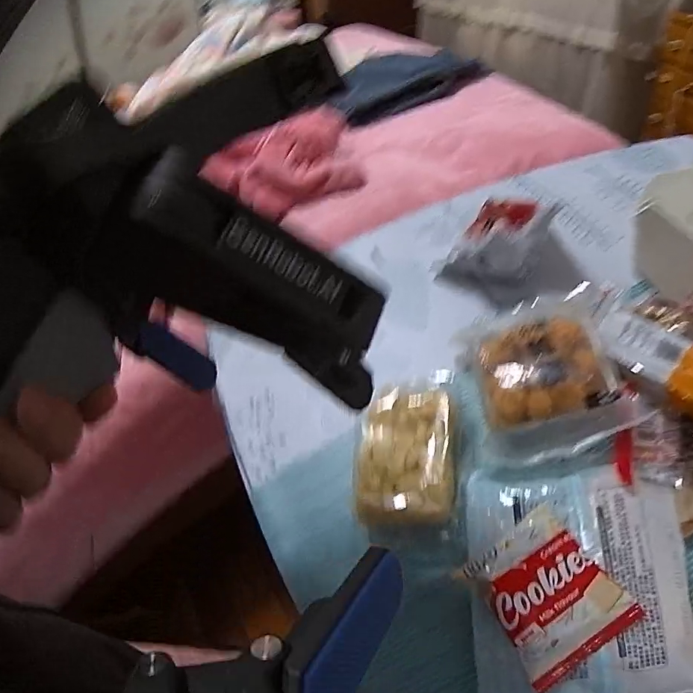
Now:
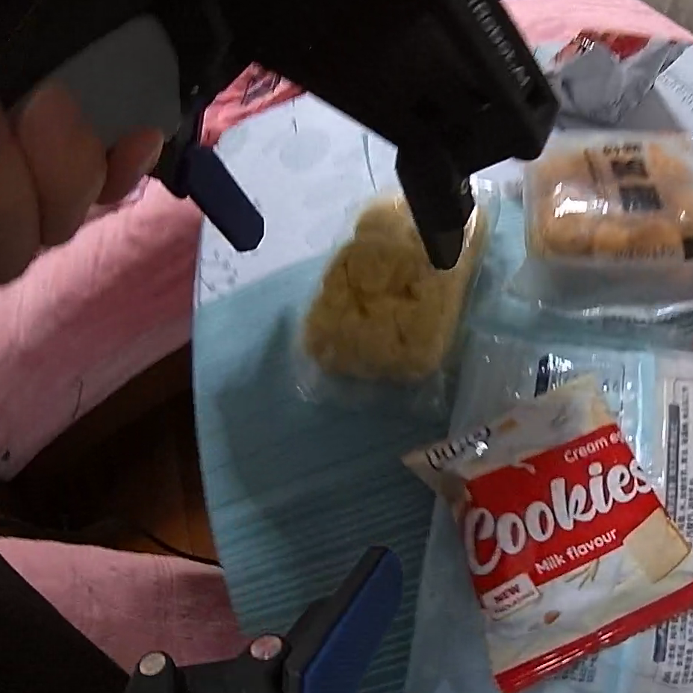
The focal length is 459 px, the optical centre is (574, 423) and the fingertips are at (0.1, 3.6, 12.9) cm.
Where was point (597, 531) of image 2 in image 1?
[568, 591]
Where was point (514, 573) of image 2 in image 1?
[528, 624]
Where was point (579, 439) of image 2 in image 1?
[547, 543]
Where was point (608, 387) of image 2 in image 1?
[557, 505]
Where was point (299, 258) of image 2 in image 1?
[321, 445]
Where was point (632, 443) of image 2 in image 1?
[577, 537]
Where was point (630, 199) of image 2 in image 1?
[545, 373]
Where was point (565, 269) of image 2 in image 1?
[515, 434]
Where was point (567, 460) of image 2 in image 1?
[542, 556]
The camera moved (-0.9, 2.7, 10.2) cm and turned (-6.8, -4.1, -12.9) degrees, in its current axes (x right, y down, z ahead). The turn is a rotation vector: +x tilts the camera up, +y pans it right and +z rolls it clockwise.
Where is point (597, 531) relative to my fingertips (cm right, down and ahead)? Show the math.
Match in image 1: (568, 591)
Lens distortion: small
Corrected for the turn = (568, 591) rotated by (6.8, 4.1, 12.9) degrees = (570, 530)
Shift in x = 570 - 597 = -27 px
Pixels from centre = 570 - 574 = -4 px
Depth = (focal length * move right - pixels from centre * move ahead) / shift = (459 * (-0.9) - (-4) * 10.2) / (-27) = (-413.1 - (-40.8)) / (-27) = -372.3 / (-27) = 13.8 cm
Right of the camera = (x - centre x) * depth / focal length = (597 - 574) * 13.8 / 459 = 0.7 cm
Down from the camera = (y - centre y) * depth / focal length = (531 - 423) * 13.8 / 459 = 3.2 cm
From the fingertips = (right, down, depth) - fingertips = (0.7, 3.2, 13.8) - (0.1, 3.6, 12.9) = (0.6, -0.4, 0.9) cm
If I closed now, would that point be between the fingertips? maybe
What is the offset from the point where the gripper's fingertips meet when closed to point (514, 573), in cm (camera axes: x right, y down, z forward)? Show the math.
Match in image 1: (528, 624)
Lens distortion: too large to triangulate
Depth by eye ≈ 13.2 cm
Right of the camera ≈ -1.8 cm
Down from the camera ≈ 4.5 cm
From the fingertips = (right, down, depth) - fingertips = (-1.8, 4.5, 13.2) - (0.1, 3.6, 12.9) = (-1.9, 0.9, 0.3) cm
If I closed now, would that point be between the fingertips? yes
